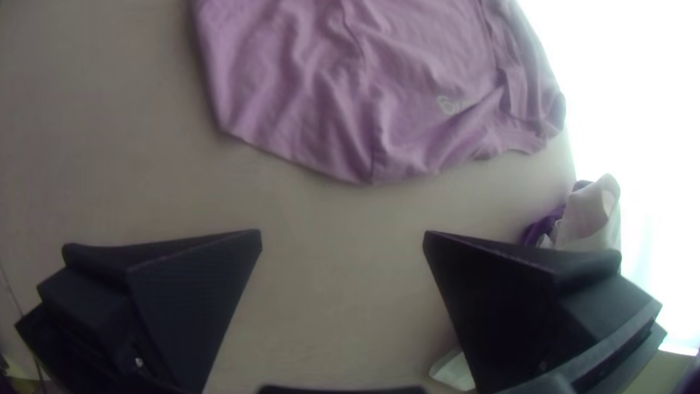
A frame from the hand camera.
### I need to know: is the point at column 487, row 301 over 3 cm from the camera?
yes

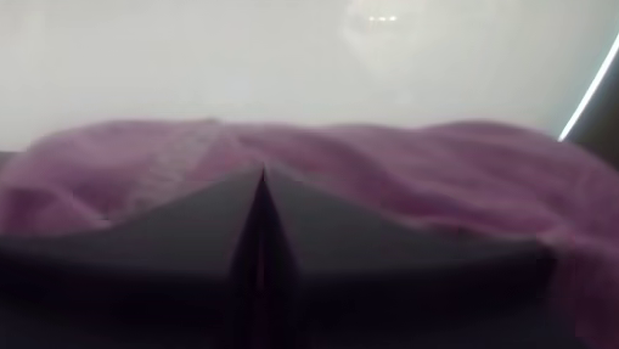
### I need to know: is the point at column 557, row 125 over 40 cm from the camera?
yes

